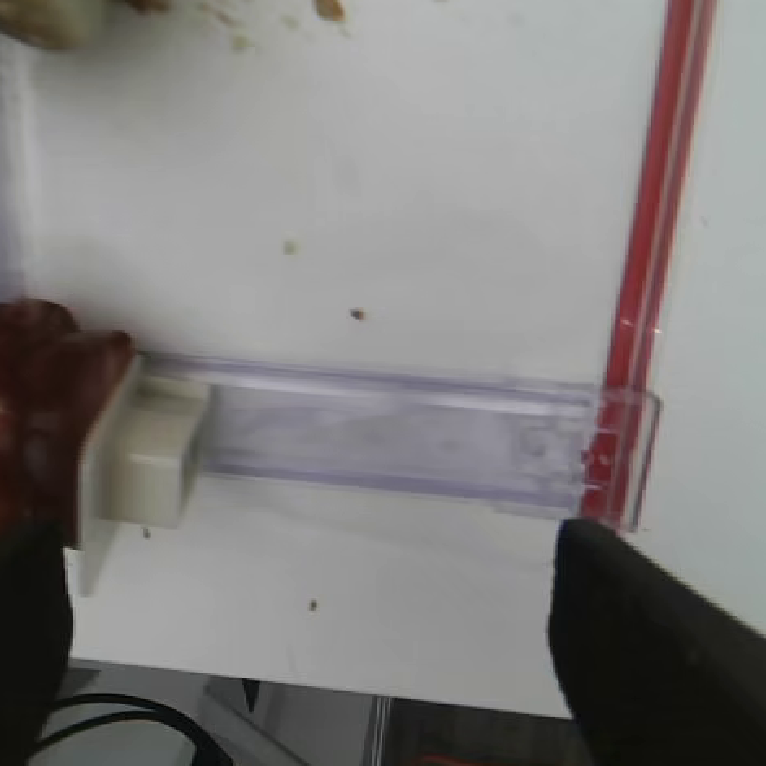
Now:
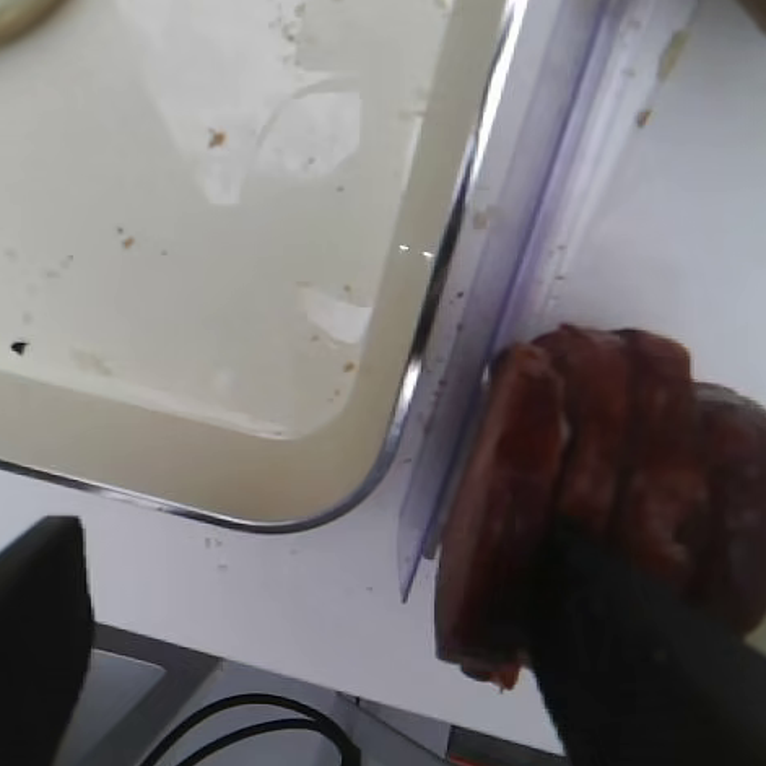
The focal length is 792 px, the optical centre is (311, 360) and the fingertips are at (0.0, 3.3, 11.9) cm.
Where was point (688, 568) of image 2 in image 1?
out of view
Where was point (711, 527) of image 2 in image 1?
[17, 432]
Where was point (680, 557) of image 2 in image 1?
out of view
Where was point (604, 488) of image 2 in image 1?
out of view
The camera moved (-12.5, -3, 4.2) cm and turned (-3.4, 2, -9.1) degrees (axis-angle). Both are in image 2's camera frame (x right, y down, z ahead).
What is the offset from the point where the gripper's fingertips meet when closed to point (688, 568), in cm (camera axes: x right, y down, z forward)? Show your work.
Same point in image 1: out of view, so can't triangulate
Depth by eye: about 11.8 cm
Right of the camera = (x - centre x) * depth / focal length = (688 - 311) * 11.8 / 792 = 5.6 cm
Down from the camera = (y - centre y) * depth / focal length = (568 - 360) * 11.8 / 792 = 3.1 cm
Offset = (right, down, depth) - fingertips = (5.6, 3.1, 11.8) - (0.0, 3.3, 11.9) = (5.6, -0.2, -0.1) cm
Between the fingers? no
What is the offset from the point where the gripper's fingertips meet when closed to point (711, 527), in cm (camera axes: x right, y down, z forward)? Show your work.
Same point in image 1: (17, 432)
Lens distortion: small
With the camera's turn undone = (17, 432) rotated by (3.4, -2, 9.1) degrees = (-18, 336)
Parallax in x = -18 - 711 = -729 px
Pixels from centre = -18 - 311 = -329 px
Depth = (focal length * move right - pixels from centre * move ahead) / parallax = (792 * (-12.5) - (-329) * 4.2) / (-729) = (-9900 - (-1381.8)) / (-729) = -8518.2 / (-729) = 11.7 cm
Right of the camera = (x - centre x) * depth / focal length = (711 - 311) * 11.7 / 792 = 5.9 cm
Down from the camera = (y - centre y) * depth / focal length = (527 - 360) * 11.7 / 792 = 2.5 cm
Offset = (right, down, depth) - fingertips = (5.9, 2.5, 11.7) - (0.0, 3.3, 11.9) = (5.9, -0.8, -0.2) cm
Between the fingers? no
